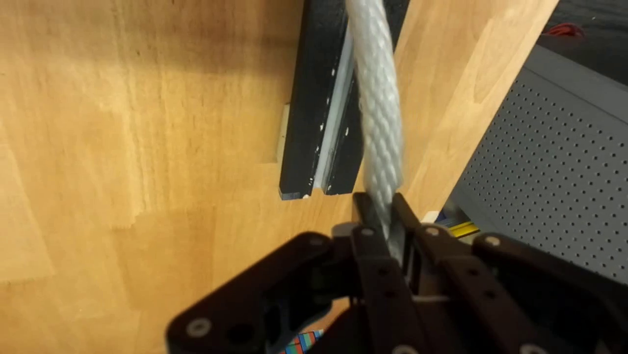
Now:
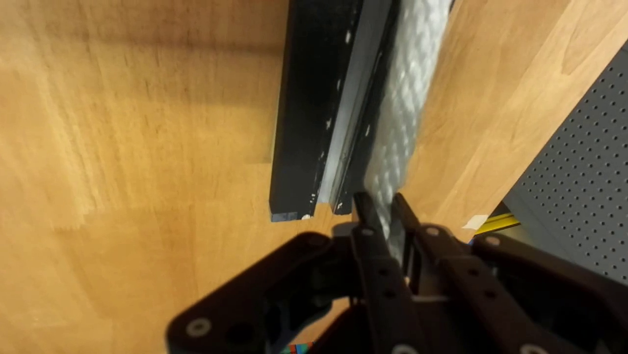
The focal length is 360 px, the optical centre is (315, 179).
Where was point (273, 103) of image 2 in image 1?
[277, 128]
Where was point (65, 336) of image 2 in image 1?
[99, 327]
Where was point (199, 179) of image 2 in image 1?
[222, 185]
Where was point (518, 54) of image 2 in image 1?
[442, 91]
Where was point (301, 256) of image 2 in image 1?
on the gripper
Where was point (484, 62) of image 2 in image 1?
[419, 96]
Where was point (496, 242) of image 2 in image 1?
on the gripper
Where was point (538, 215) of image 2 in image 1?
[493, 221]
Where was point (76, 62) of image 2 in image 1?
[150, 105]
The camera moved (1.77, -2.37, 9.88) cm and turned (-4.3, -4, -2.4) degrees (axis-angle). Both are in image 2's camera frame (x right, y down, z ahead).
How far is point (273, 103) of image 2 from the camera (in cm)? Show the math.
In image 1: (277, 128)
Lens distortion: small
With the camera's turn undone = (277, 128) rotated by (4.3, 4, 2.4) degrees = (305, 99)
Shift in x = 305 − 273 = 32 px
Pixels from centre = 305 − 315 = -10 px
Depth = (focal length × move right − pixels from centre × move ahead) ÷ shift = (360 × 1.77 − (-10) × 9.88) ÷ 32 = (637.2 − (-98.8)) ÷ 32 = 736 ÷ 32 = 23.0 cm
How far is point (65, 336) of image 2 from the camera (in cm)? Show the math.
In image 1: (99, 327)
Lens distortion: small
With the camera's turn undone = (99, 327) rotated by (4.3, 4, 2.4) degrees = (132, 283)
Shift in x = 132 − 65 = 67 px
Pixels from centre = 132 − 315 = -183 px
Depth = (focal length × move right − pixels from centre × move ahead) ÷ shift = (360 × 1.77 − (-183) × 9.88) ÷ 67 = (637.2 − (-1808.04)) ÷ 67 = 2445.24 ÷ 67 = 36.5 cm
